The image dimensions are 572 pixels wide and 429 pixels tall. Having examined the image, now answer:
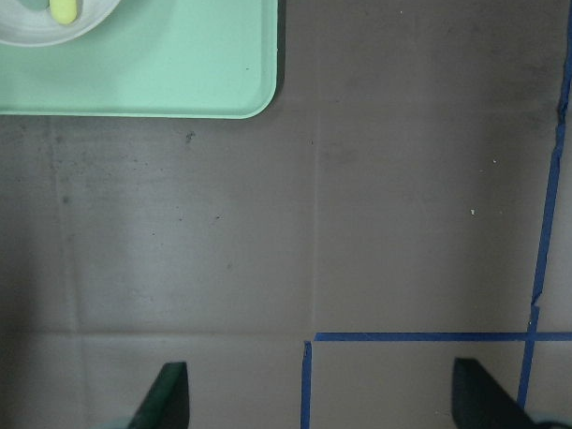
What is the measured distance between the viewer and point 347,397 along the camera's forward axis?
0.479 m

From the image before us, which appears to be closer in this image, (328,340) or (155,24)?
(155,24)

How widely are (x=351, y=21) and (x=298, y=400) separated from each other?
1.286 feet

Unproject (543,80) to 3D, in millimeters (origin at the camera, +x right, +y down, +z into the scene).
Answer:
(242, -127, 408)

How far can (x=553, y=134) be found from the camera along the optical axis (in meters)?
0.419

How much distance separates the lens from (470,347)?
468 millimetres

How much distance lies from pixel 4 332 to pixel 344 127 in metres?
0.414

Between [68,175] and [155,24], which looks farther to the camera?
[68,175]

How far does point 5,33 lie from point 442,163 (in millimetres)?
422

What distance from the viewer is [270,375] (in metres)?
0.472

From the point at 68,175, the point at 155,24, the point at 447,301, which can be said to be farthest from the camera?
the point at 447,301

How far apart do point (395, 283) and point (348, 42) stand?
0.241 meters

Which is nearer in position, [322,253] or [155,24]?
[155,24]

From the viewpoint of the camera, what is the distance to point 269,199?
1.412 ft

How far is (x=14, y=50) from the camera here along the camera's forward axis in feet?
1.299

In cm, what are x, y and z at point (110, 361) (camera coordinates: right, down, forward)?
(-18.8, 15.7, 46.7)

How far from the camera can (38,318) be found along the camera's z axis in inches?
17.93

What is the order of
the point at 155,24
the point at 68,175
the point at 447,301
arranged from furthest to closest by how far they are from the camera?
1. the point at 447,301
2. the point at 68,175
3. the point at 155,24

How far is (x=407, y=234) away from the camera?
0.440m

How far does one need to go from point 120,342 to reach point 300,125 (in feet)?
0.965

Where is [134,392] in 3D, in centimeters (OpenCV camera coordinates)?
(-16.6, 19.4, 47.6)

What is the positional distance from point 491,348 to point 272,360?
9.25 inches

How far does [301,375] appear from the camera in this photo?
1.551 ft
